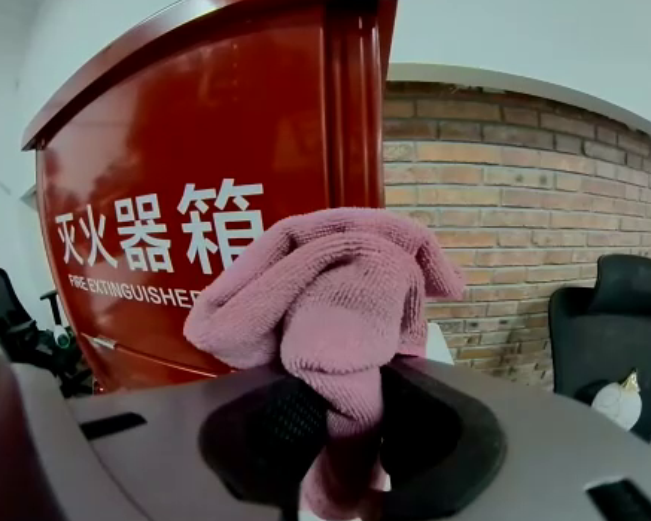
Locate the cloth with one point. If something is missing from the image, reply "N/A". -> (x=326, y=288)
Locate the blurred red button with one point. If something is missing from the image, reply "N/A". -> N/A
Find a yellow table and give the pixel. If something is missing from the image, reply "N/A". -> N/A
